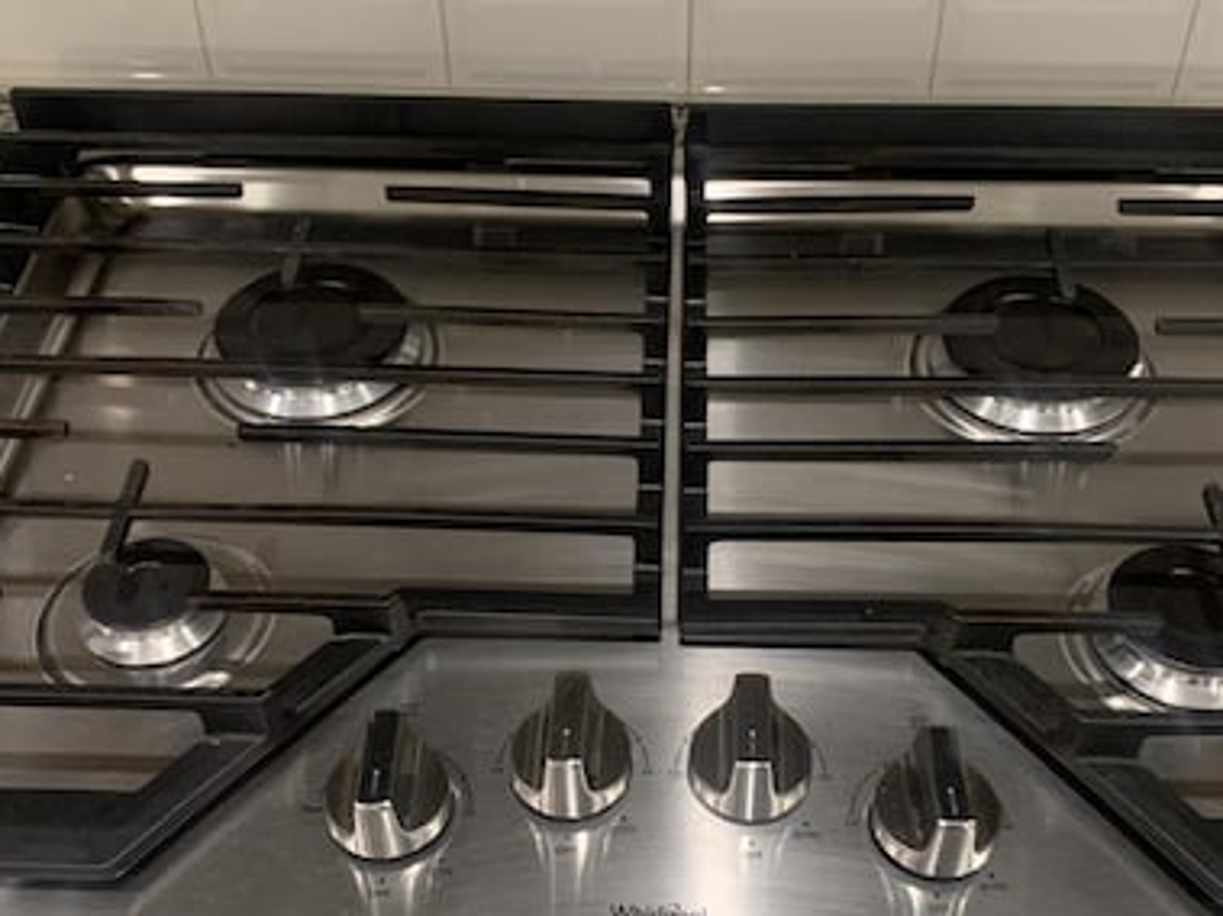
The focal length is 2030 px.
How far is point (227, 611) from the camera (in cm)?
82.4
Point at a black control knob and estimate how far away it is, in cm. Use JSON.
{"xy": [569, 753], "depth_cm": 77.9}
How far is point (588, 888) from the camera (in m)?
0.77
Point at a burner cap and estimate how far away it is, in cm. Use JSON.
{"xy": [311, 346], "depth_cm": 96.1}
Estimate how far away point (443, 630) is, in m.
0.84
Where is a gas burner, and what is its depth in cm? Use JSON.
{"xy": [1037, 359], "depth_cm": 96.4}
